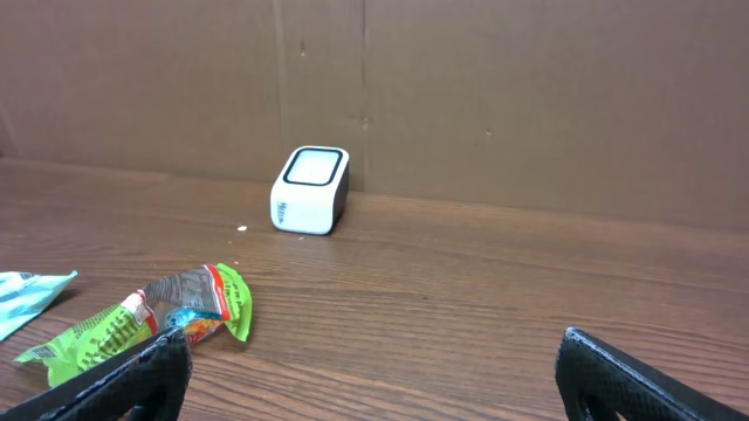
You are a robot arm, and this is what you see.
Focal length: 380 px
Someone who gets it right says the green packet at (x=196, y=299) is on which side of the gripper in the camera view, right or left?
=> left
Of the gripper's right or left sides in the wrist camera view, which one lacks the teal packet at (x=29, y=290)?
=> right
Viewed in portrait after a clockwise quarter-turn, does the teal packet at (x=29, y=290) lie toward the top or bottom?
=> top
